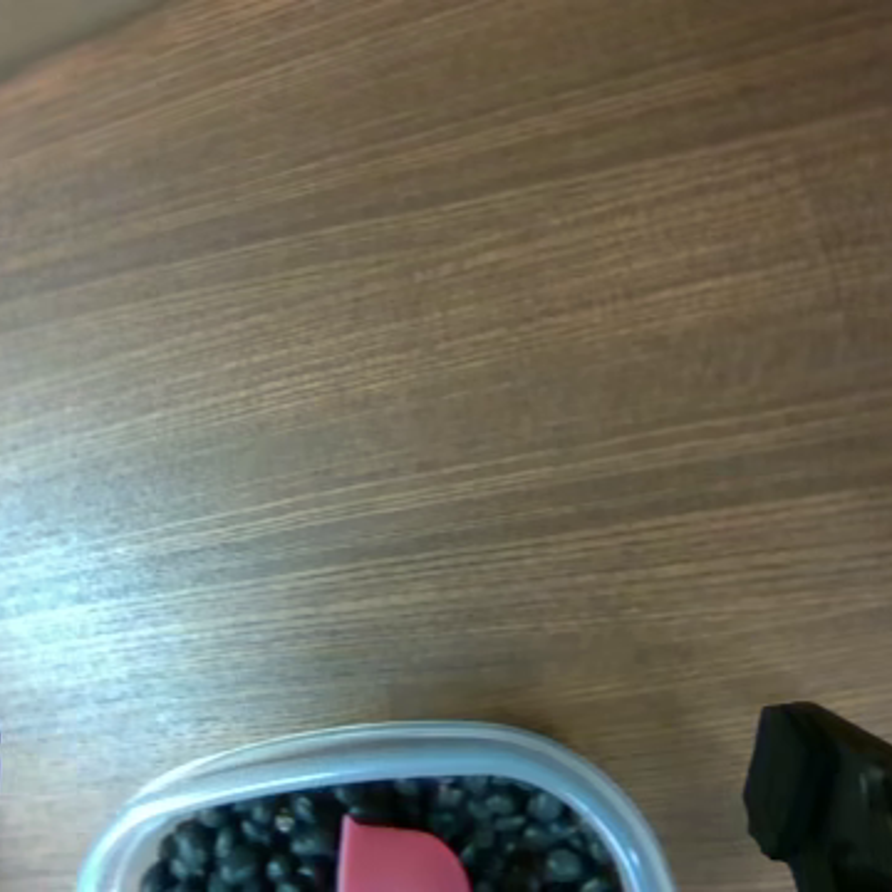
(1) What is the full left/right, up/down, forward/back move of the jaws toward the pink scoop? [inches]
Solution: Right 0.0 in, down 4.5 in and forward 2.9 in
